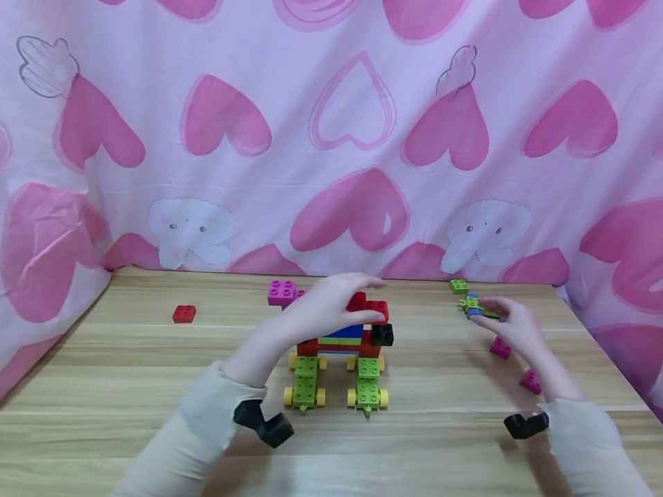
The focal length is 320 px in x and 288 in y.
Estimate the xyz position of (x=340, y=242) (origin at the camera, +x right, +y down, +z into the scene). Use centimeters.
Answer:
(2.0, -1.4, 68.4)

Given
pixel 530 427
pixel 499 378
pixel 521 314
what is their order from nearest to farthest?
1. pixel 530 427
2. pixel 521 314
3. pixel 499 378

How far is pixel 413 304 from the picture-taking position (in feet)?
2.218

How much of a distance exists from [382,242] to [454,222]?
0.503 feet

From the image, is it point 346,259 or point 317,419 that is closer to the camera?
point 317,419

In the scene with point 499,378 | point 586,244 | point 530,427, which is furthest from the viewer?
point 586,244

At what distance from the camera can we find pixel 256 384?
0.340 meters

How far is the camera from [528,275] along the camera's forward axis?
733 mm

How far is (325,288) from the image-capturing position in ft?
1.183

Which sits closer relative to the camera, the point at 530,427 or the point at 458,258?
the point at 530,427

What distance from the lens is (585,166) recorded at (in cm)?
56.9

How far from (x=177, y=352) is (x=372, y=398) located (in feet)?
1.117

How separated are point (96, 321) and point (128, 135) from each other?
0.373 metres

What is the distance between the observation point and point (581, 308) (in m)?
0.708

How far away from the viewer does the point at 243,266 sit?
726mm

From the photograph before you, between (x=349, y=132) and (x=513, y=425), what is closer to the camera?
(x=513, y=425)

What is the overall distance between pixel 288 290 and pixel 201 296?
0.340m

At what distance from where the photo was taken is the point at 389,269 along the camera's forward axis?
2.315 ft

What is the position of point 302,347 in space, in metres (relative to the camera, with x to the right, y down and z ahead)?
(-0.043, 0.168, 0.494)

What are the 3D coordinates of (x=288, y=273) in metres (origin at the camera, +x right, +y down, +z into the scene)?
(-0.095, 0.061, 0.723)

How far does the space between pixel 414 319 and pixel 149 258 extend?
578 mm

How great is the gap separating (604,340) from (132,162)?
97.0 cm

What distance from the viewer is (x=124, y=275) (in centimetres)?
71.5
